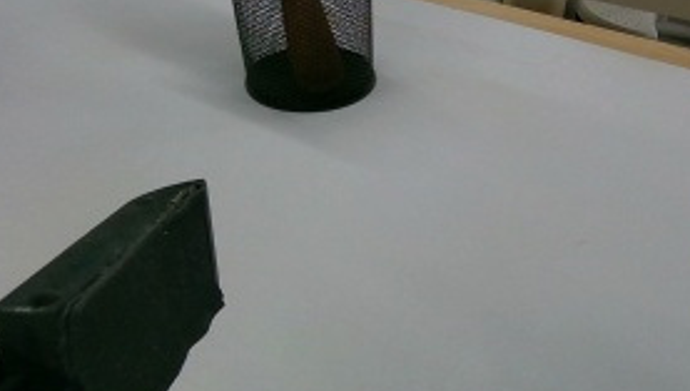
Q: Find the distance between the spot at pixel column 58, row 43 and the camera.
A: approx. 41.1 centimetres
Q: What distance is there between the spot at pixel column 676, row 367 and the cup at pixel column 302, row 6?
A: approx. 23.9 centimetres
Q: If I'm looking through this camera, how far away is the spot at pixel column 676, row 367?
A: approx. 17.9 centimetres
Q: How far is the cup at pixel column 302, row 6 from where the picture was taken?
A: approx. 28.8 centimetres
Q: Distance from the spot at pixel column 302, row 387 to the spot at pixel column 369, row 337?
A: approx. 2.9 centimetres
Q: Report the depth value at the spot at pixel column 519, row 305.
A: approx. 20.5 centimetres
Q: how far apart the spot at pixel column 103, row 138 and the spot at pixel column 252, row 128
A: approx. 7.8 centimetres
